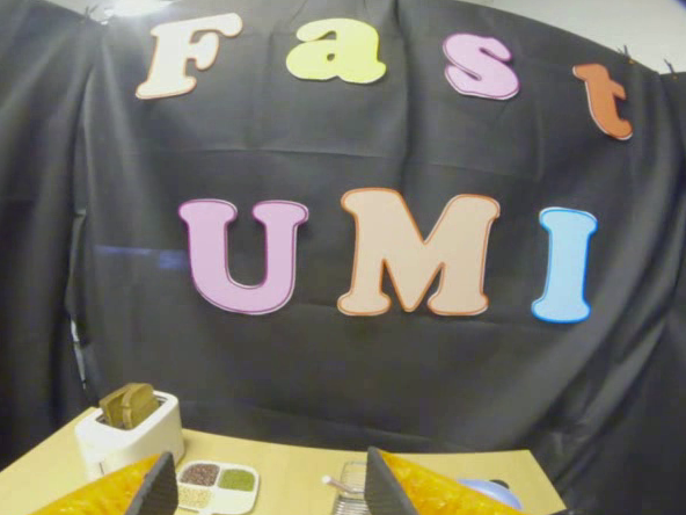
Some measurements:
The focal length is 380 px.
Question: Tell me whether the point at (188, 115) is closer to the camera than the point at (205, 499). Return a boolean.
Answer: False

Question: Which one is more in the foreground, the point at (327, 49) or the point at (235, 495)?
Answer: The point at (235, 495)

Question: How far away does the point at (96, 331) sit from the point where this was shot?
Answer: Roughly 86.9 centimeters

Question: Report the point-to-point distance between the point at (227, 89) and the point at (537, 84).
Answer: Roughly 82.7 centimeters

Question: the depth at the point at (537, 84)?
Answer: Roughly 84.7 centimeters

